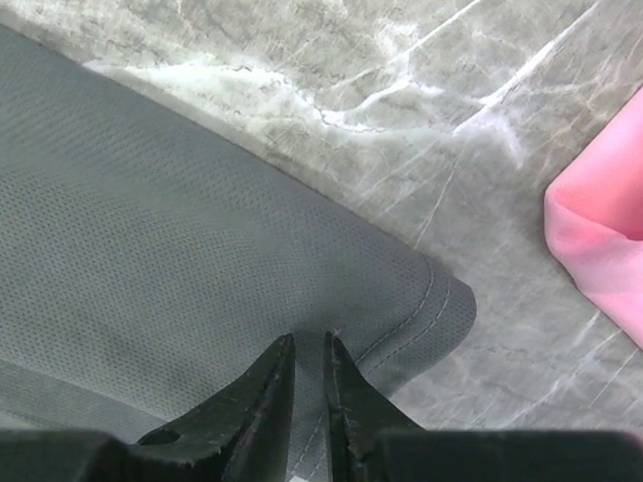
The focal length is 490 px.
Q: In a straight line, how far is the cloth near [631, 208] from the fingertips?
A: About 4 inches.
